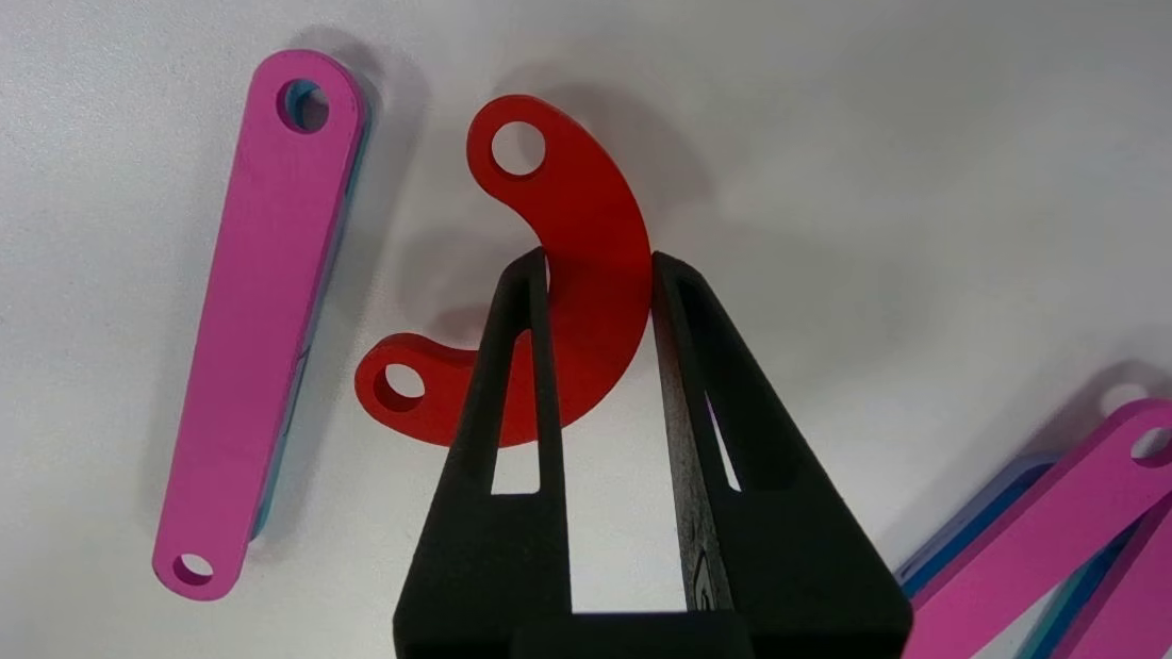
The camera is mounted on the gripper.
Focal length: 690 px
Question: Rotate the picture 270 degrees clockwise. Does the red C-shaped curve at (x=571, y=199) end up above or below the pink strip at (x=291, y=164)?
Answer: Above

Question: Starting your eye at the red C-shaped curve in the image and moving it to the pink strip, does your gaze move left or right?
Answer: Left

